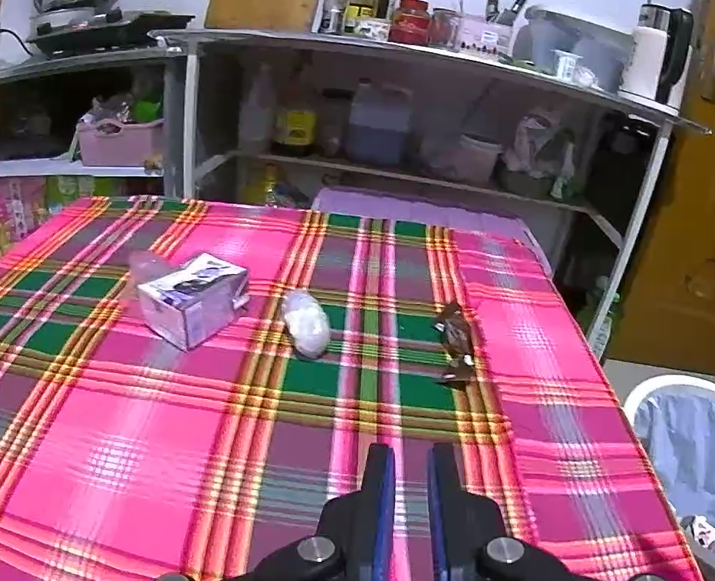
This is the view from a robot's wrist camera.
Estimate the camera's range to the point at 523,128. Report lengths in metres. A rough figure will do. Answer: Depth: 1.05 m.
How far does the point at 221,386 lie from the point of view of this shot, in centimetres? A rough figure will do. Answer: Its depth is about 29 cm.
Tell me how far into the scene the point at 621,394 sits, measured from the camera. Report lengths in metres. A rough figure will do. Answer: Estimated at 1.10 m.
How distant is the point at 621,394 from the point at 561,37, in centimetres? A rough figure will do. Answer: approx 95 cm
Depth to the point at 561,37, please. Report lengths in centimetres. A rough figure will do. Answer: 96 cm from the camera.
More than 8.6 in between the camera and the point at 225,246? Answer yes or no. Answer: yes
